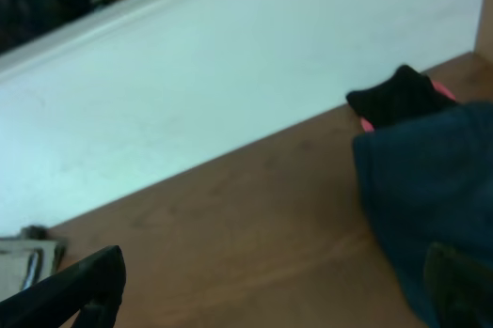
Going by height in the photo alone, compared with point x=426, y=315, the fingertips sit higher.
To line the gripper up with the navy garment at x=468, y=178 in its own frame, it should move 27.8 centimeters right and 13.5 centimeters down.
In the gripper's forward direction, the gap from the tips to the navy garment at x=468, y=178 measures 31.3 centimeters.
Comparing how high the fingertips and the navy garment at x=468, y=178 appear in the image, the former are lower.
